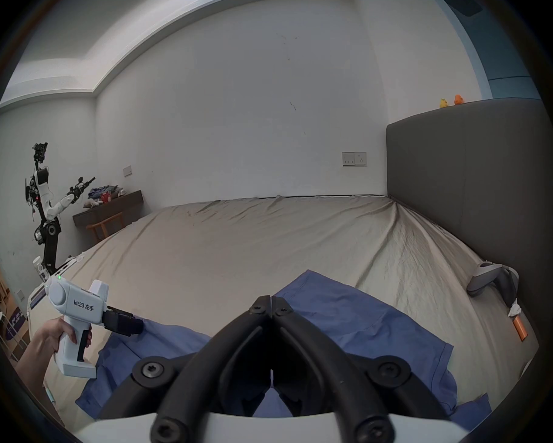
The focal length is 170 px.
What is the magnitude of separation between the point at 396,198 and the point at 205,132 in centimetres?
145.2

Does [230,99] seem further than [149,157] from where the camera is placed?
No

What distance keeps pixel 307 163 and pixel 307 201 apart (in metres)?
0.290

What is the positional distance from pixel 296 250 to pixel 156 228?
888 millimetres

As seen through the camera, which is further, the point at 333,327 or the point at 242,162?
the point at 242,162

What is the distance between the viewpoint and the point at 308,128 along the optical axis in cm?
105.7

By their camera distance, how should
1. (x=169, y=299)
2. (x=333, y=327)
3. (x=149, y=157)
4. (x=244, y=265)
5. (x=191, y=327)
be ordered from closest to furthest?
(x=333, y=327) → (x=191, y=327) → (x=169, y=299) → (x=244, y=265) → (x=149, y=157)

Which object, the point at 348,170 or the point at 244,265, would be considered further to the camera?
the point at 348,170

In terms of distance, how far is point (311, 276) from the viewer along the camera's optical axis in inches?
16.05

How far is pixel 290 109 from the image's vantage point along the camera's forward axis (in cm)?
102.4

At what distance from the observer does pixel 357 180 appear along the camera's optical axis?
3.682 feet

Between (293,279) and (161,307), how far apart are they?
34.2 cm

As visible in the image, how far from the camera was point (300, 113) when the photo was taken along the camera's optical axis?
3.363 feet

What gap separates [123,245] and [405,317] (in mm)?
1169

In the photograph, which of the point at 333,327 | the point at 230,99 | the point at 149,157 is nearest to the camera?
the point at 333,327

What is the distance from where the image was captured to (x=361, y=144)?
1.031 m

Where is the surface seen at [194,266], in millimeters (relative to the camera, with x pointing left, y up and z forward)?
(263, -144, 497)

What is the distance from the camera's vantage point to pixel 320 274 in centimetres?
40.9

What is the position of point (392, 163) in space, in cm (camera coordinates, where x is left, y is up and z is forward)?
(-75.5, 38.3, 92.3)

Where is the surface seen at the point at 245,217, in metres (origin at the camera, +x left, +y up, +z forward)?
(0.162, 0.020, 0.896)

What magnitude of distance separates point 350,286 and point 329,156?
0.980 meters

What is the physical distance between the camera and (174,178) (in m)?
1.341

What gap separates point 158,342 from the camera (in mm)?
230
